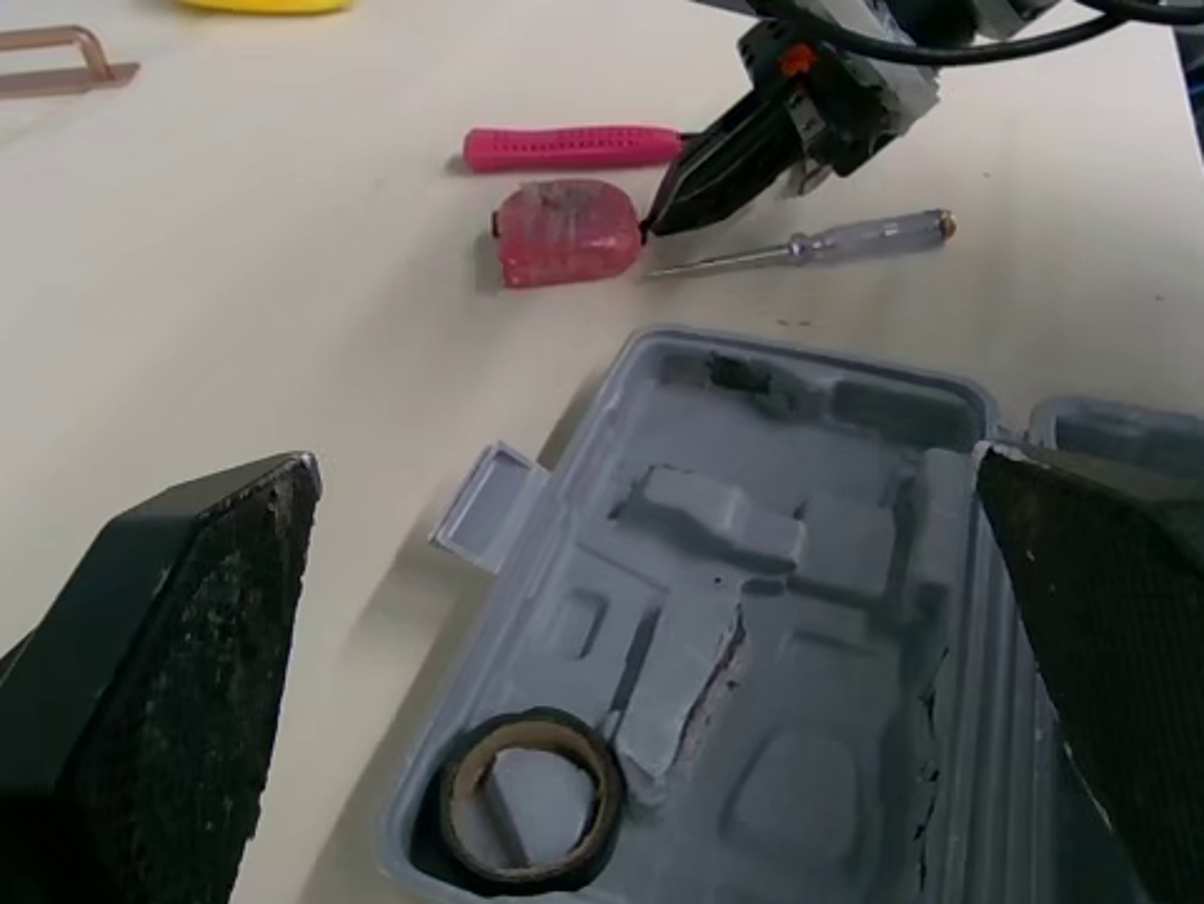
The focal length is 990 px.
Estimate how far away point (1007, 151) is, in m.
0.442
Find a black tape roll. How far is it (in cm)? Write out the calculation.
Position in the image: (541, 729)
Edge pixels: (434, 802), (624, 802)
Span in the image = 624 − 434 = 190 px
Physical span ≈ 4.1 cm
Depth = focal length × physical span / span in the image = 990 × 4.1 / 190 = 21.4 cm
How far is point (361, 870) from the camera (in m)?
0.216
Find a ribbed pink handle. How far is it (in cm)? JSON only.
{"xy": [581, 143], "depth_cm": 45.8}
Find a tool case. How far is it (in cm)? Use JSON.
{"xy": [759, 537], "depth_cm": 27.0}
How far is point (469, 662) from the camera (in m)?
0.240
